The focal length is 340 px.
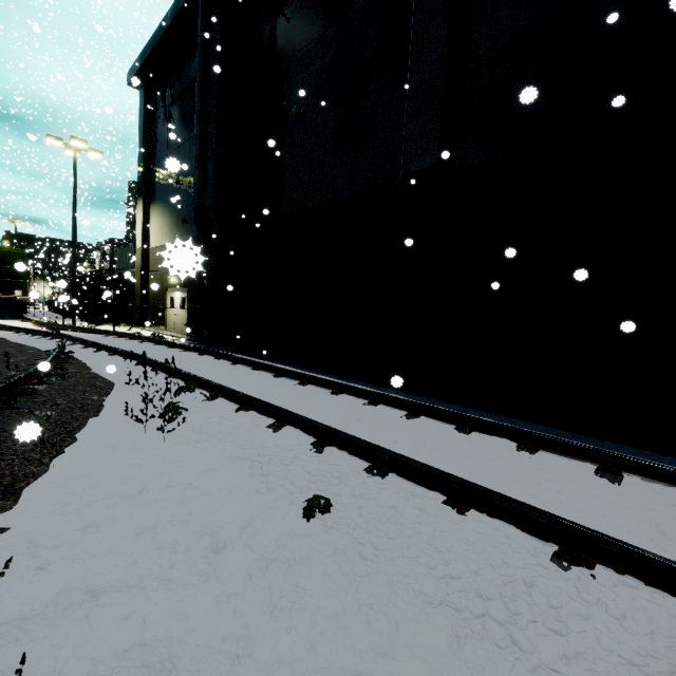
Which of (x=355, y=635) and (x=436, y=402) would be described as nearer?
(x=355, y=635)

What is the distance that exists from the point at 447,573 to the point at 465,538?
0.35m

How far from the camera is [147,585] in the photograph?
2.05m

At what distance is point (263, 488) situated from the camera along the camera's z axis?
10.6ft

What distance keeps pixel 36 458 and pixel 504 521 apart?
14.8 feet

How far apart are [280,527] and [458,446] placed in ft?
8.69

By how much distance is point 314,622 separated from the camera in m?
1.87

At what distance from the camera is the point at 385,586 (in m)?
2.15

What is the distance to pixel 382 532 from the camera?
8.63ft

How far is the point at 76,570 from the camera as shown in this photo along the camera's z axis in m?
2.12

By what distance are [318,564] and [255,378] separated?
5.65m

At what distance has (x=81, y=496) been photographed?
2.92 metres

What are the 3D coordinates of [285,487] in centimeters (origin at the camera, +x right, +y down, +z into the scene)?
(-50, 144, 326)

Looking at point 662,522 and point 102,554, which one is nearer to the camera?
point 102,554

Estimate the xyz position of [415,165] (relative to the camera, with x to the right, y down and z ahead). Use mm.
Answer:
(1754, -3902, 7637)

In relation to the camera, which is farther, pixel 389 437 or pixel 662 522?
pixel 389 437

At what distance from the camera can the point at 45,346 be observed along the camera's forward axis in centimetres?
1014

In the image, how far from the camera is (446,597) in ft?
6.78

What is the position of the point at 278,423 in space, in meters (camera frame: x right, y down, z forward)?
(-0.82, 1.16, 4.63)

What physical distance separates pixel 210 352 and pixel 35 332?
7519 mm

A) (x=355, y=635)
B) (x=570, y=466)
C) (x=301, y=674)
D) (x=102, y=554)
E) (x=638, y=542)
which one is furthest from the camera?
(x=570, y=466)

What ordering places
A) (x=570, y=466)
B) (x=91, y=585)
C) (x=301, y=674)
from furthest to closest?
(x=570, y=466) > (x=91, y=585) > (x=301, y=674)

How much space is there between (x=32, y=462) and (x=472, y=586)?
4.15 metres
